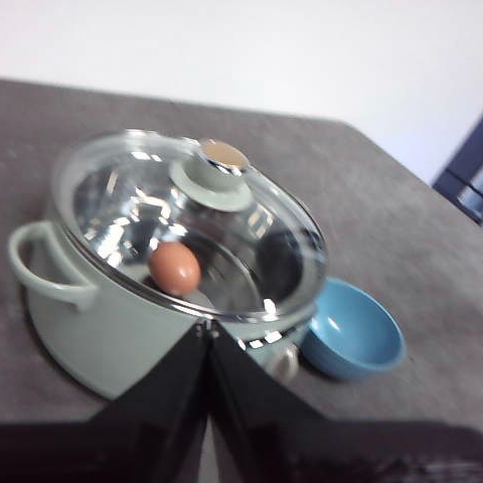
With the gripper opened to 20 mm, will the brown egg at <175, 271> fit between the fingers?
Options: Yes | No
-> No
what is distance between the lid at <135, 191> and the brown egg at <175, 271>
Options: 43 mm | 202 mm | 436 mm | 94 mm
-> 94 mm
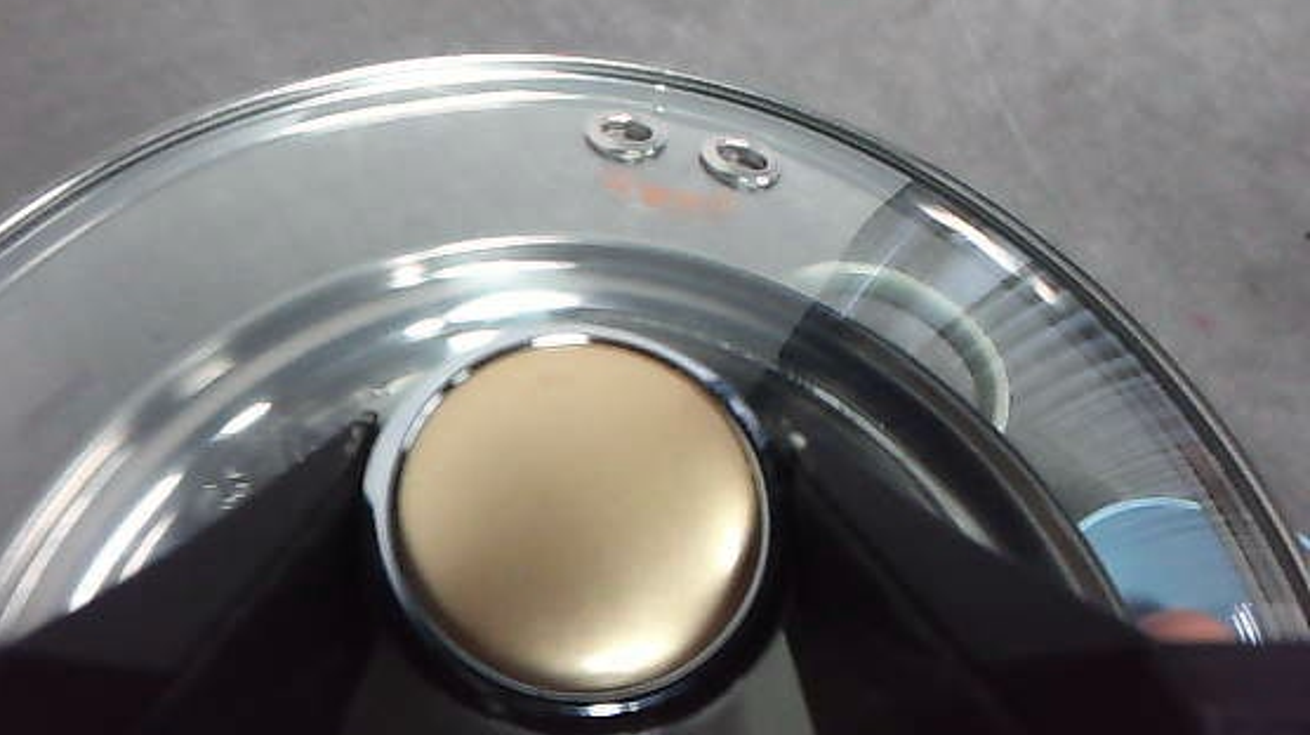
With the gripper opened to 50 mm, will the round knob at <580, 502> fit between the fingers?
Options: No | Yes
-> Yes
